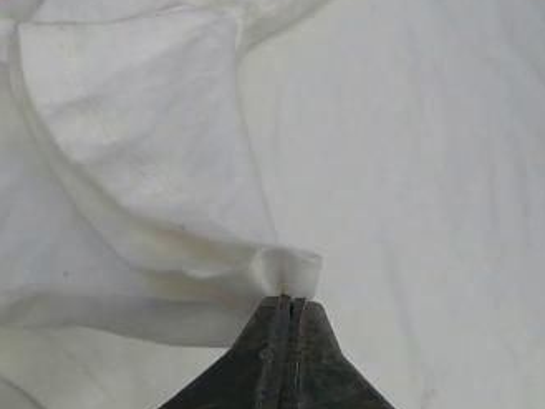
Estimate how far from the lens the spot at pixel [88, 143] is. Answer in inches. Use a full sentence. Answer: The depth of the spot at pixel [88, 143] is 9.6 in.
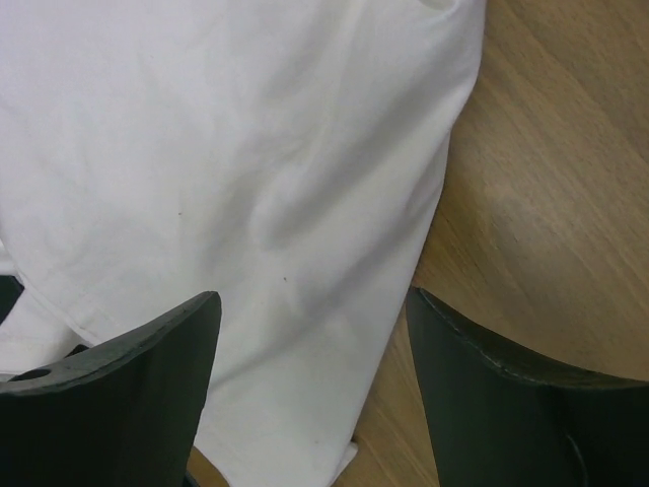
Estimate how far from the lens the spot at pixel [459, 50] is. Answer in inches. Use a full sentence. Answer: The depth of the spot at pixel [459, 50] is 5.3 in.
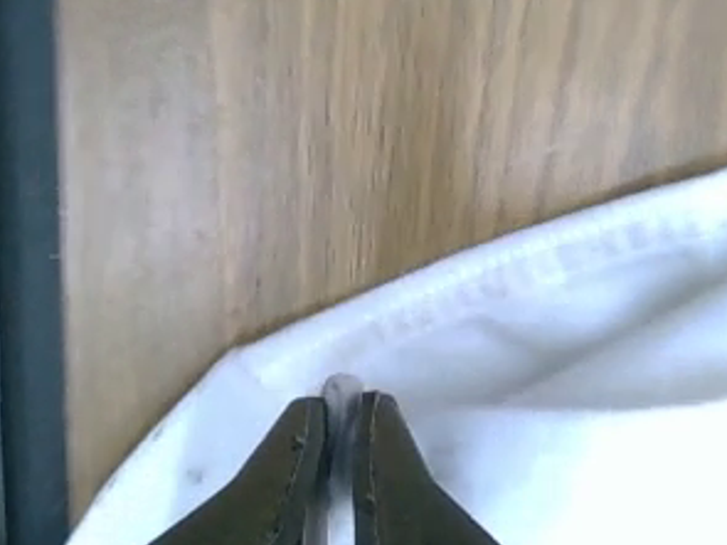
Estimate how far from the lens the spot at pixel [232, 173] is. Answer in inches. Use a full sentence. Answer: The depth of the spot at pixel [232, 173] is 7.5 in.
